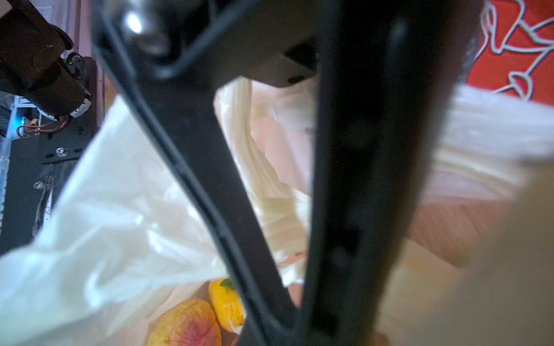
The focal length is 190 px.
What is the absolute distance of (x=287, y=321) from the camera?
0.06m

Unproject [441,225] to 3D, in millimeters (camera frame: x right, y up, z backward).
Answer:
(305, -95, -346)

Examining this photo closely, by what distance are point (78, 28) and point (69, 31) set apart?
0.64 inches

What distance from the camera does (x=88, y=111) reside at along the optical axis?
0.32m

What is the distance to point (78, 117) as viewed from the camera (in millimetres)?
315

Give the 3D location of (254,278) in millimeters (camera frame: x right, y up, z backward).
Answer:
(-6, -37, -71)

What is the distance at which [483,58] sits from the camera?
0.41 m

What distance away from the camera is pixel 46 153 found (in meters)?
0.28

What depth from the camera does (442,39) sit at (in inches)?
1.60

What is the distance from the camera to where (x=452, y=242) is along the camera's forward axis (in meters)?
0.34

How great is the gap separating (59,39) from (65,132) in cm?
12.2

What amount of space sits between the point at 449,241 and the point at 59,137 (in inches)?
25.69

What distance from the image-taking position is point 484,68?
413 millimetres

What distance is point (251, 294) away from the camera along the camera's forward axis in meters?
0.07

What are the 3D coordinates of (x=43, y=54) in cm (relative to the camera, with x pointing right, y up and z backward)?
(-28.2, 13.2, -23.9)

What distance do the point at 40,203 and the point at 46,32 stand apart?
0.20 m
